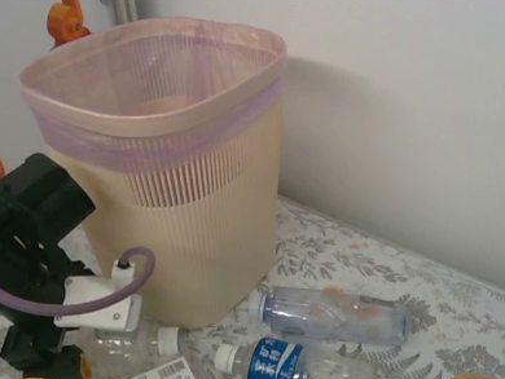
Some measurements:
With the photo rotated by one half turn, is the beige ribbed wastebasket to the right or left of the bottle @ (315, 314)?
Answer:
right
If this photo were turned upside down, which would then appear higher in it: the bottle @ (315, 314) or the beige ribbed wastebasket?
Answer:
the bottle
